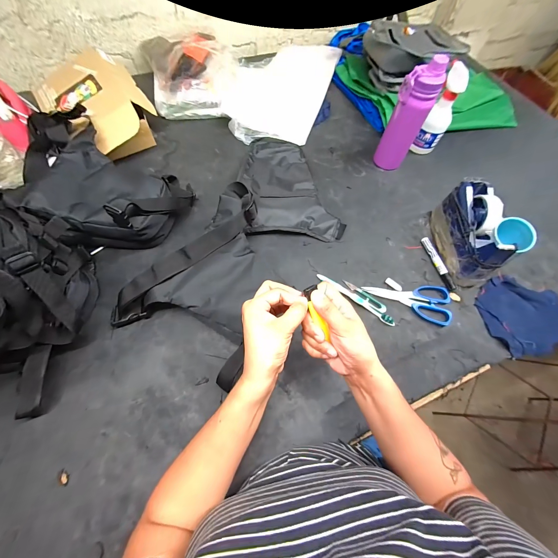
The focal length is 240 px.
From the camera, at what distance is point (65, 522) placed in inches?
13.20

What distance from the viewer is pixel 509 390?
3.773 ft

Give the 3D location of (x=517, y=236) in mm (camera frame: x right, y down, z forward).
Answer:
(493, -88, 494)

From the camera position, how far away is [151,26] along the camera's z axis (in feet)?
2.494

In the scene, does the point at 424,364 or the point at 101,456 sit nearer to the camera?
the point at 101,456

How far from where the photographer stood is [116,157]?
599 millimetres

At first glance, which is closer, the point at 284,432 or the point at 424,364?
the point at 284,432

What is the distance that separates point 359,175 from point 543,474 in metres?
1.469

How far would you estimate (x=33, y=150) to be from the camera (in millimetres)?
544

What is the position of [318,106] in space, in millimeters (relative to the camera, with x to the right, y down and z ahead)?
(127, -548, 761)

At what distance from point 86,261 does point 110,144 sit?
290 mm

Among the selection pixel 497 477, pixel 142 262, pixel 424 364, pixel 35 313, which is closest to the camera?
pixel 35 313

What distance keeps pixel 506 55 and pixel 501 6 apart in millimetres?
479

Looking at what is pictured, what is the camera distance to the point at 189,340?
17.93 inches

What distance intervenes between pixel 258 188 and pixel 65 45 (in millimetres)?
841

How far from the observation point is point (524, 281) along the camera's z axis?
54.2cm

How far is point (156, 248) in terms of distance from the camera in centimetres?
53.7

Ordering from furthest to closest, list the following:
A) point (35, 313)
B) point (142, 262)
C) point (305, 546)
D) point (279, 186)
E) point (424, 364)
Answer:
point (279, 186), point (142, 262), point (424, 364), point (35, 313), point (305, 546)

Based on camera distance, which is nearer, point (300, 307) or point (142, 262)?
point (300, 307)

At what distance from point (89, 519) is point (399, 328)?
581 mm

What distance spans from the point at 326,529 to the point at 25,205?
646mm

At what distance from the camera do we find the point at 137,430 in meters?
0.388

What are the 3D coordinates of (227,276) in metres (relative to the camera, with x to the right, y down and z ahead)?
(-0.097, -0.005, 0.450)
